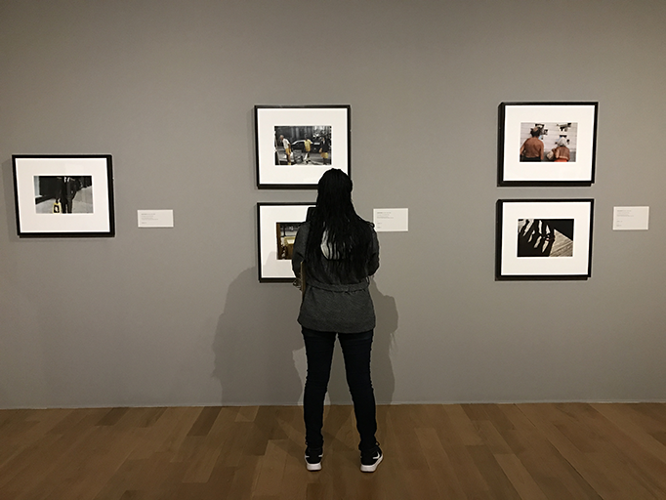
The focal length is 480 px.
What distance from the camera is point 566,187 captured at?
132 inches

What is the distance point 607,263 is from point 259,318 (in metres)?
2.49

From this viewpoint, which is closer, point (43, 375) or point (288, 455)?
point (288, 455)

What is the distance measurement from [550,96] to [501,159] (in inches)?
21.2

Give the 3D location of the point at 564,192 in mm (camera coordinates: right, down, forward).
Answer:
(1606, -396, 3355)

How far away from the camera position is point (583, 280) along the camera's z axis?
3412 millimetres

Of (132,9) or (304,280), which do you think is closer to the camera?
(304,280)

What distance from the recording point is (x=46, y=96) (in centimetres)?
328

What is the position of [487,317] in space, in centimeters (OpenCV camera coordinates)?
(110, 48, 345)

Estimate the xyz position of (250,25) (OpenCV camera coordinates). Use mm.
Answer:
(-552, -1500, 3244)

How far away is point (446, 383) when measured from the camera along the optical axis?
348 cm

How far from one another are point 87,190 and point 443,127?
97.8 inches

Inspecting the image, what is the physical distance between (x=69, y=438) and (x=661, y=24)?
4687 mm

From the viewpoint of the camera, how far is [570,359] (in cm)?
346

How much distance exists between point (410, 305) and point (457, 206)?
0.76 m

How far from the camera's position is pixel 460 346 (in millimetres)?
3461

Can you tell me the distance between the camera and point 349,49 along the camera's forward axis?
3266mm

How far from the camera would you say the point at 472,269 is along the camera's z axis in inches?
134

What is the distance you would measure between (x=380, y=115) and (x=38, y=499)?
9.58 ft

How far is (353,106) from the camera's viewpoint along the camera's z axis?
10.8 ft
